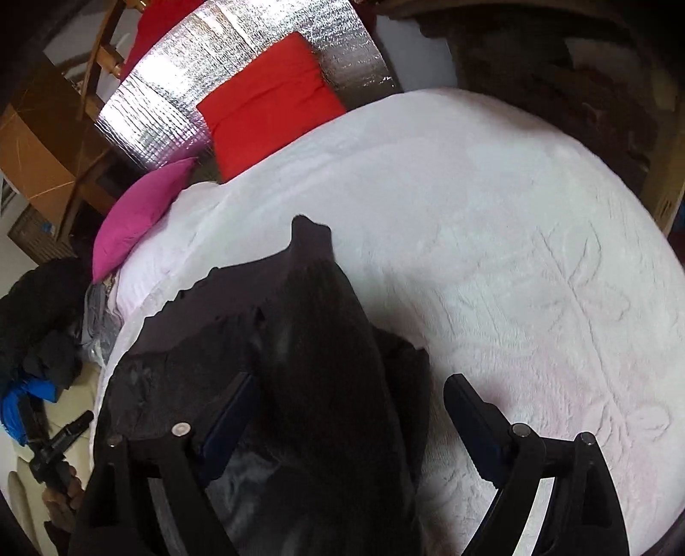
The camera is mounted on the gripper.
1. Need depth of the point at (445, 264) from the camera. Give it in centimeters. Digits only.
19.0
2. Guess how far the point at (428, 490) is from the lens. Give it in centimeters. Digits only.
11.6
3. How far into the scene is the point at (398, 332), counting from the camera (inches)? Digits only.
7.0
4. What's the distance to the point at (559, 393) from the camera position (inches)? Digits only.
4.2
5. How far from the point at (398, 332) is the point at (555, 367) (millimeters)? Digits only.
109
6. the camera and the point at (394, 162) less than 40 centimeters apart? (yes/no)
Yes
